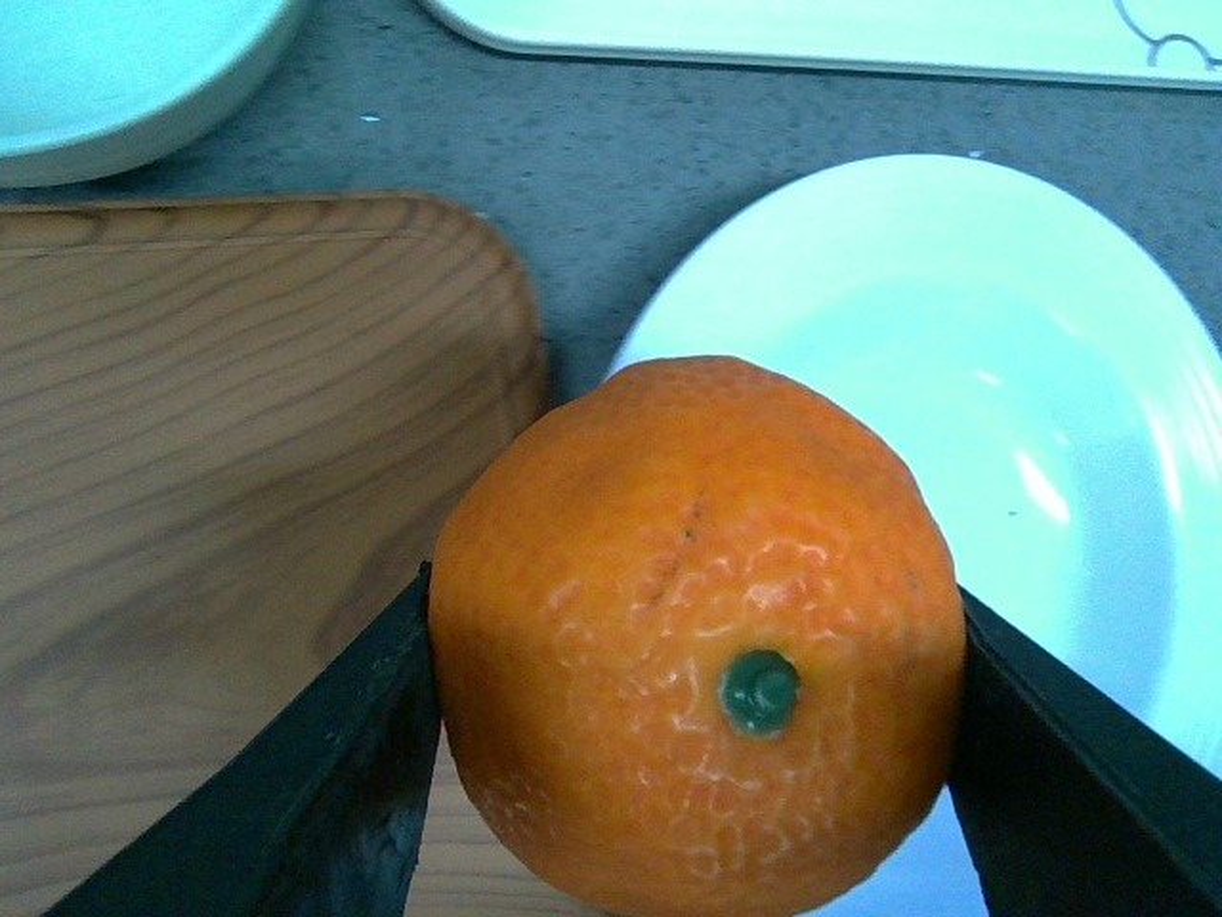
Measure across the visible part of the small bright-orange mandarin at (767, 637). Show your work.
Real size ≈ 6.0 cm
Edges: (432, 637), (965, 637)
Size in pixels = 965 − 432 = 533 px
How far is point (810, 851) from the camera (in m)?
0.078
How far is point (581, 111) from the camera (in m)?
0.212
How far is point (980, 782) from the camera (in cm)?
8.6
